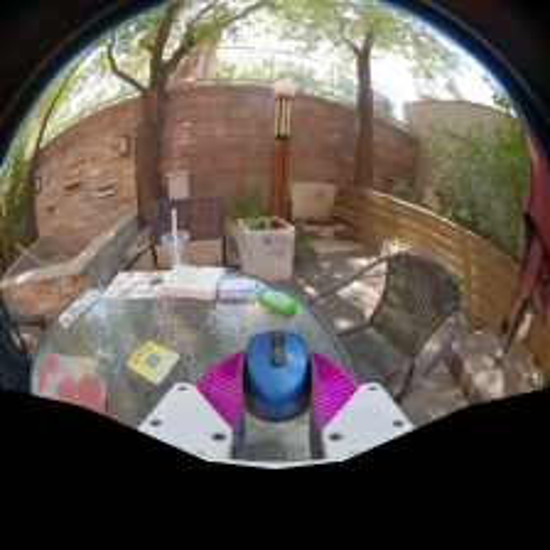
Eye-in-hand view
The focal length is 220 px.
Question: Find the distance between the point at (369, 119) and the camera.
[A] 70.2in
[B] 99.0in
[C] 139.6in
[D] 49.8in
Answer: [B] 99.0in

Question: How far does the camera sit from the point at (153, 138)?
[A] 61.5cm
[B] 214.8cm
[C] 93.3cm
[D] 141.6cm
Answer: [B] 214.8cm

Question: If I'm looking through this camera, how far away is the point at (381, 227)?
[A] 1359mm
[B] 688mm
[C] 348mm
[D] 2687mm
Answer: [D] 2687mm

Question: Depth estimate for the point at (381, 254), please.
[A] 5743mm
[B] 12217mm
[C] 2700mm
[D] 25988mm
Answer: [C] 2700mm

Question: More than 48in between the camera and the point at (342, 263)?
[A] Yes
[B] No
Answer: [A] Yes

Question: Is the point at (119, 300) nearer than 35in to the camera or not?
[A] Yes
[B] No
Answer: [A] Yes

